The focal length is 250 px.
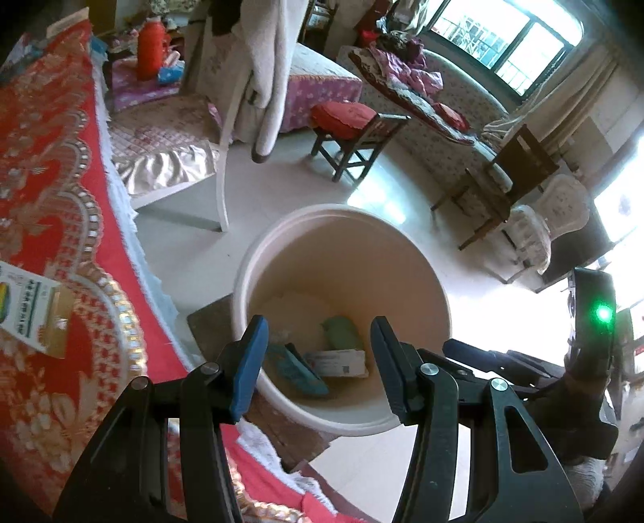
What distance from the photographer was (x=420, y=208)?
155.5 cm

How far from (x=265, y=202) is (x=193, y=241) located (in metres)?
0.391

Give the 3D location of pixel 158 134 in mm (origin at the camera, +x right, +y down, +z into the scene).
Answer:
(-466, -379, 545)

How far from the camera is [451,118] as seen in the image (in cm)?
160.7

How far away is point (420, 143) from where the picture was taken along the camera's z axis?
1.757 m

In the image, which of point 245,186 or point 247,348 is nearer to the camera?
point 247,348

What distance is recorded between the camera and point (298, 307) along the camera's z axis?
1.526ft

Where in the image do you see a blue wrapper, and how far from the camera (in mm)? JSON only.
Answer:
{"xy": [296, 370], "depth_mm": 363}

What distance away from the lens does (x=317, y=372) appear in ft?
1.315

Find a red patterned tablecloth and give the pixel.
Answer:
(44, 209)

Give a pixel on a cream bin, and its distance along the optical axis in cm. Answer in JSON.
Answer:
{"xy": [342, 217], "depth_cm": 30.9}

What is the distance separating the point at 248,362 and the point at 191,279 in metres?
0.916

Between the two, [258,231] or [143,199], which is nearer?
[143,199]

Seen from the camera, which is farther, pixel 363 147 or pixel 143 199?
pixel 363 147

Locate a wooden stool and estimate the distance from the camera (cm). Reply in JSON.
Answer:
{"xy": [354, 133], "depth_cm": 108.2}

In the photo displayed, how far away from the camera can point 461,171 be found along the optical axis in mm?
1610

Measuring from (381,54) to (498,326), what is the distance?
7.934ft

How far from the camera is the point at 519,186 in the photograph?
127.9 centimetres

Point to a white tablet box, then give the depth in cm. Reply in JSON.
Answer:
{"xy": [338, 362], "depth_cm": 39.2}

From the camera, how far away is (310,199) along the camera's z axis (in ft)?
4.093

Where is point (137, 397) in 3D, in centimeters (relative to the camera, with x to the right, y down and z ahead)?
(-5.9, 4.4, 5.6)

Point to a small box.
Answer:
(28, 306)

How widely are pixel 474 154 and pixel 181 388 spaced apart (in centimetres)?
204.7
